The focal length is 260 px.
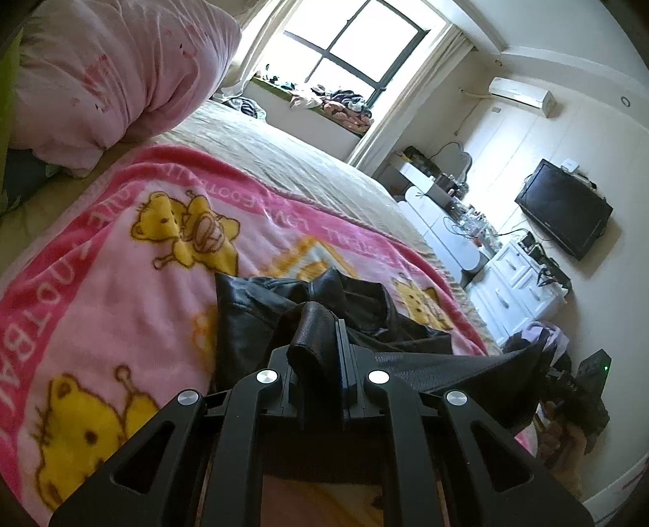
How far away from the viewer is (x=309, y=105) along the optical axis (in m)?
2.348

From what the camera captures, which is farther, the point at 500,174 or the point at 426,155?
the point at 426,155

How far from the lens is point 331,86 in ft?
8.317

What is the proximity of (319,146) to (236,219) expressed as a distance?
8.247 ft

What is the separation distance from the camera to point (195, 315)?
0.280 metres

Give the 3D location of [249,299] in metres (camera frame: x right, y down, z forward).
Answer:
(-0.090, 0.043, 0.294)

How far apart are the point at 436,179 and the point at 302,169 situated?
2.009 metres

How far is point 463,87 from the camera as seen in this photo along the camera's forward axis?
2223 mm

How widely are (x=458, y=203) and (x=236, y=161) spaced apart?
2143 millimetres

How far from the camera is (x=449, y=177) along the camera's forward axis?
2350 millimetres

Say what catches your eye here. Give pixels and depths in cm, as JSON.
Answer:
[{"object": "black leather jacket", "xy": [257, 320], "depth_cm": 28.0}, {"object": "pink blanket", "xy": [116, 282], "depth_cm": 23.9}]

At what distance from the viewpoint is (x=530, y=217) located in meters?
1.488

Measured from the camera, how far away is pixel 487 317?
1.392m

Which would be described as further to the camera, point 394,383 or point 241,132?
point 241,132

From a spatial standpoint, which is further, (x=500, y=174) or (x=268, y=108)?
(x=268, y=108)

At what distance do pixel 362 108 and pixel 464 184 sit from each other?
1389 millimetres

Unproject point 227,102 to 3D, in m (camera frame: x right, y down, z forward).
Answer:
(-0.860, -1.429, 1.829)

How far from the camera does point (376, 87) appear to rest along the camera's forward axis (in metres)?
2.702
